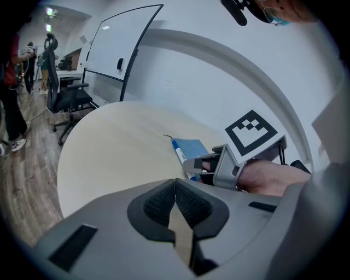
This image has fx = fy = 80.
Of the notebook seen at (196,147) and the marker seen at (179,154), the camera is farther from the notebook.
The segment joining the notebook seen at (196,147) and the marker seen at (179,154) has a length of 120 mm.
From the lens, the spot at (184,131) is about 470 mm away.
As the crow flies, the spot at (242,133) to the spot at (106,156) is 264 mm.
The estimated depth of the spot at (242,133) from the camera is 91 mm.
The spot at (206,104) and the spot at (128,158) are 893 mm apart.
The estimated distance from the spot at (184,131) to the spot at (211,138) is 258 mm.
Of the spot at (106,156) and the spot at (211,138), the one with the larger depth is the spot at (211,138).
